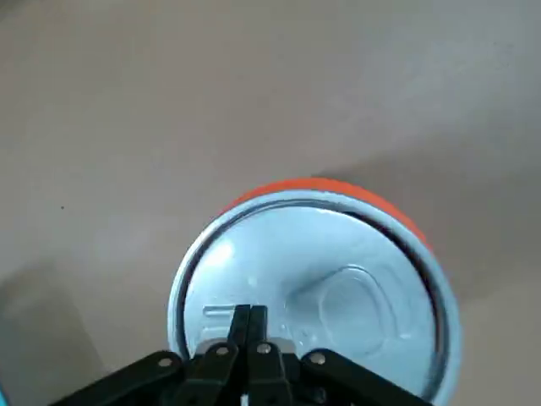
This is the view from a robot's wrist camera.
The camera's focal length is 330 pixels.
Query: How far away does point (76,202) sit from the point where this was shot? [centimeters] Round it.
Result: About 44 cm.
Query: Let me know the depth of point (43,373). [centimeters] Round it.
Result: It's 47 cm away.
Query: What is the distance between the camera and point (101,63)? [centimeters] Round it.
Result: Roughly 42 cm.
Query: Point (102,30) is how far from the camera? [centimeters] Round it.
Result: I'd say 42 cm.
